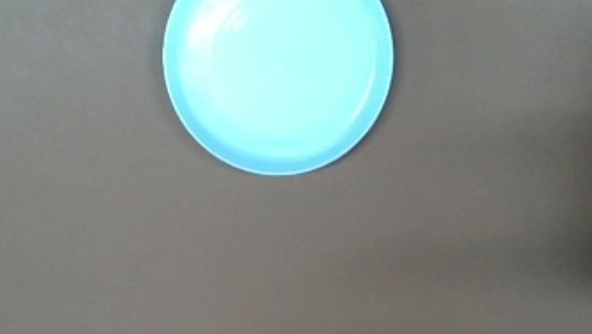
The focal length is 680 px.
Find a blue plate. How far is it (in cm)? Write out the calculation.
Pixel: (278, 37)
Edge pixels: (163, 55), (392, 55)
Size in the image = 392 − 163 = 229 px
Real size ≈ 18.5 cm
Depth = focal length × real size ÷ size in the image = 680 × 18.5 ÷ 229 = 54.9 cm
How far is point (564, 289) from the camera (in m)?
0.602
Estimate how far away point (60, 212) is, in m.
0.602
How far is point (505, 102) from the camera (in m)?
0.562
